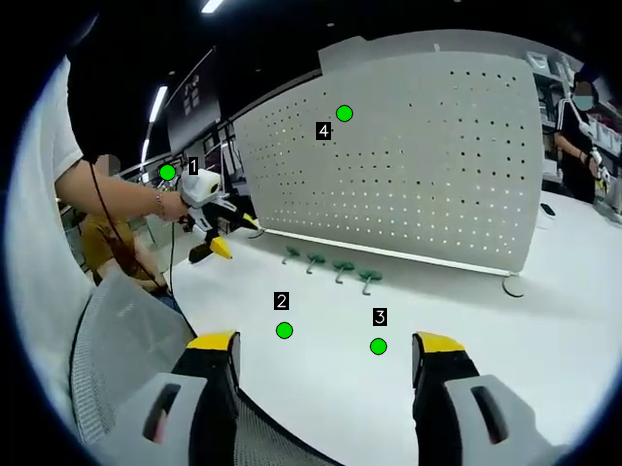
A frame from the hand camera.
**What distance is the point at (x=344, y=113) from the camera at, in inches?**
Somewhere near 12.6 inches.

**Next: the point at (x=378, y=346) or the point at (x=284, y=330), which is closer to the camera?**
Should be the point at (x=378, y=346).

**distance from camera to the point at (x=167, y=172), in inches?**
155.3 inches.

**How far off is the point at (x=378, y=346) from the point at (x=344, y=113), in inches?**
14.7 inches or so.

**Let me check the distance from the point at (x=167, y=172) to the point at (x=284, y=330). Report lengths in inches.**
About 222.7 inches, straight-line.

